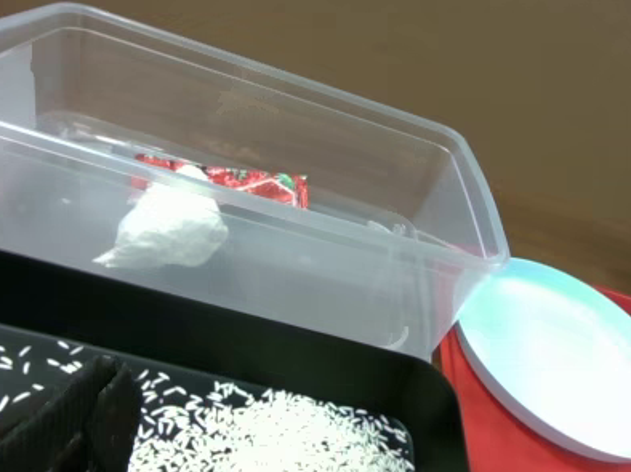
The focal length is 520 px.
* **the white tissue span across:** 5.3 cm
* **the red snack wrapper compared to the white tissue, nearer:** The white tissue
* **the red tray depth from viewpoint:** 30.0 cm
